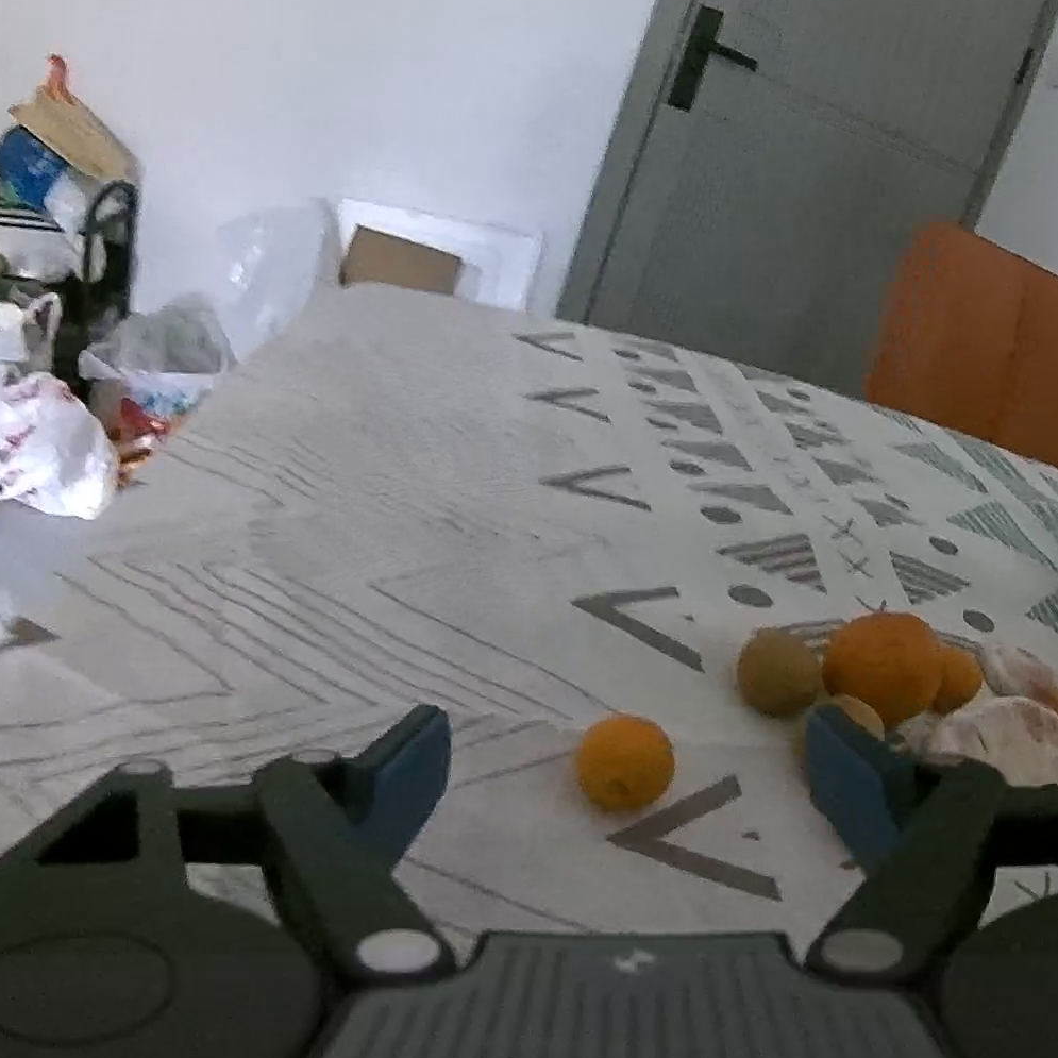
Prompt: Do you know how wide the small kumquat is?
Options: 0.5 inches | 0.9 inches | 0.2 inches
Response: 0.9 inches

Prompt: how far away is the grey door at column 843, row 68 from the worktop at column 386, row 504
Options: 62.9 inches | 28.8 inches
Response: 62.9 inches

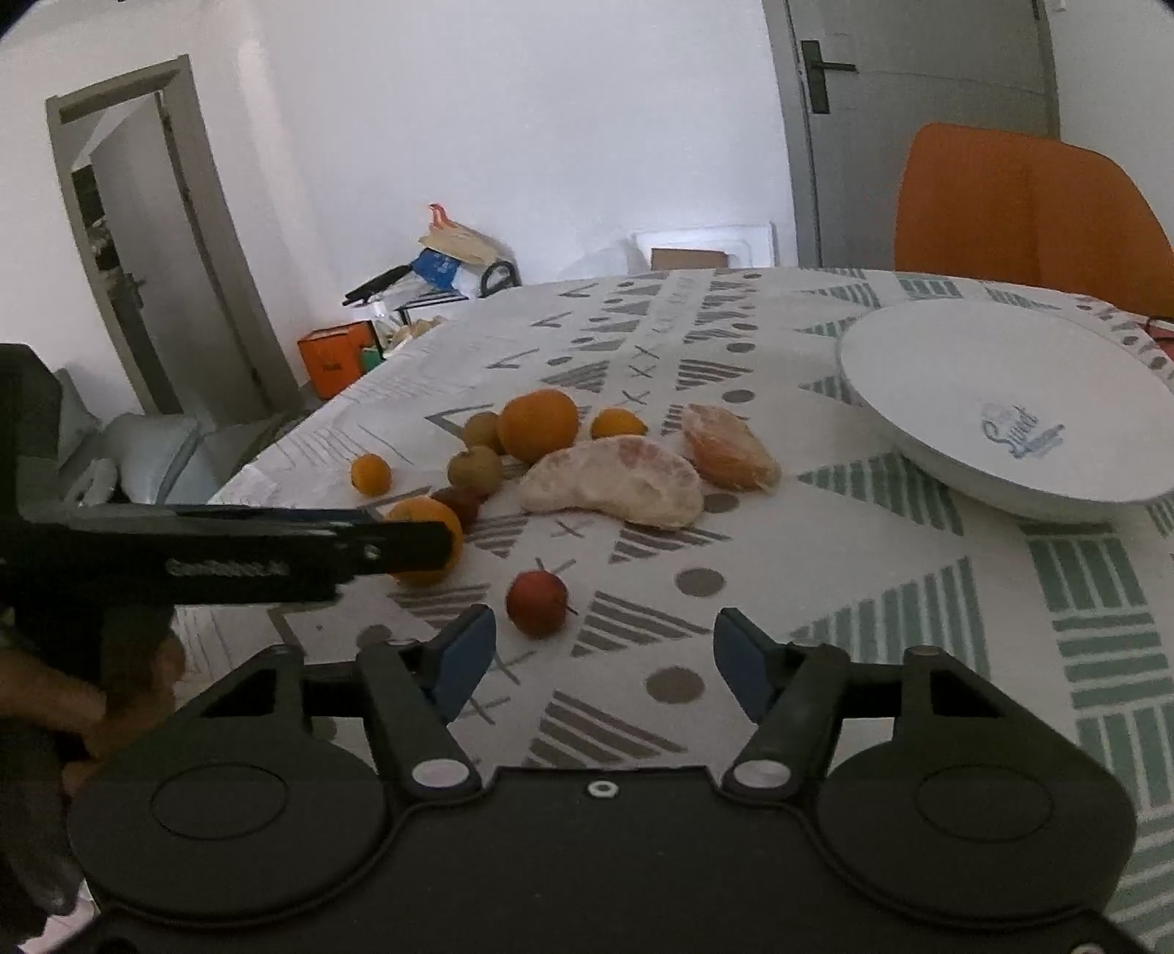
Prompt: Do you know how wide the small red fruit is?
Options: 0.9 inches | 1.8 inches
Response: 0.9 inches

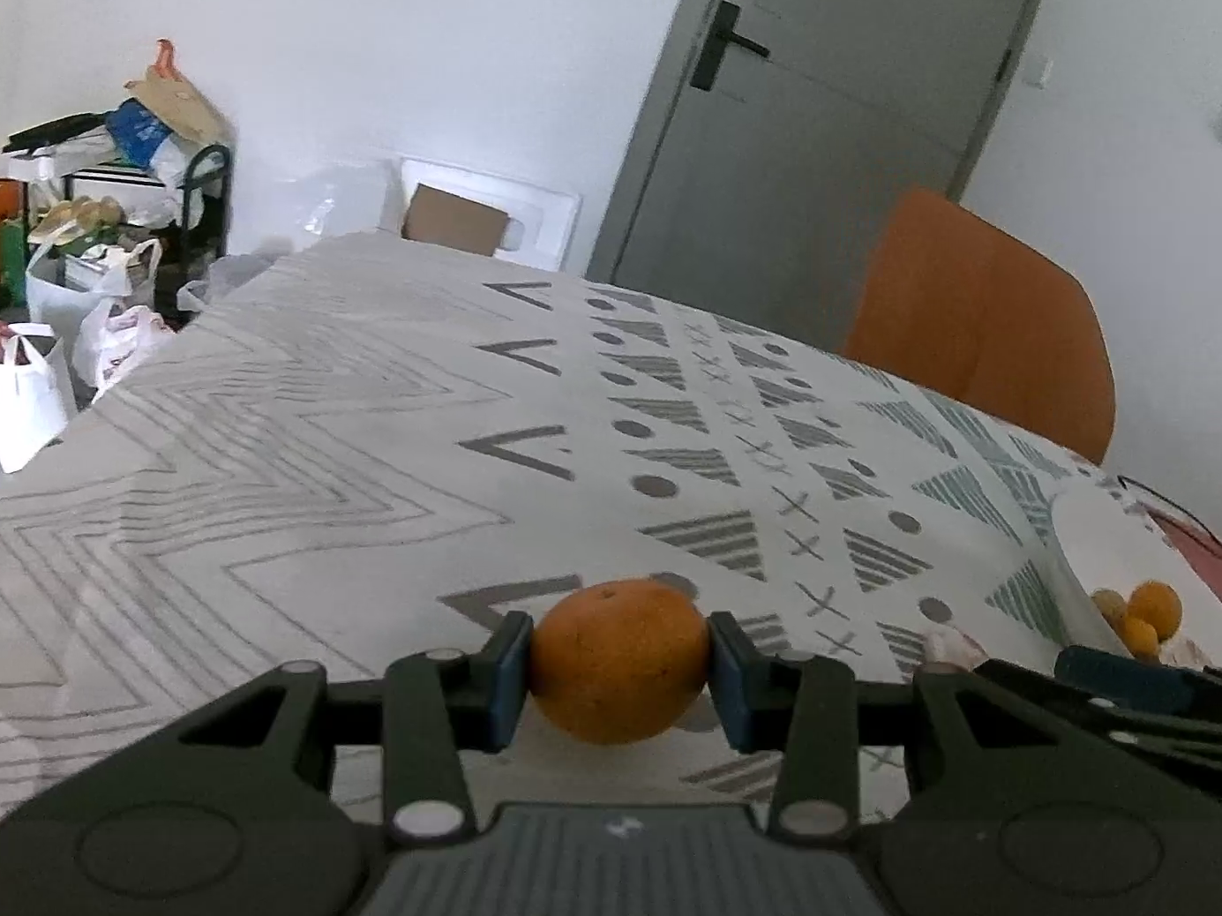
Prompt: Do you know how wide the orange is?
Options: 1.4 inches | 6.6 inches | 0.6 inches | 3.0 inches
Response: 1.4 inches

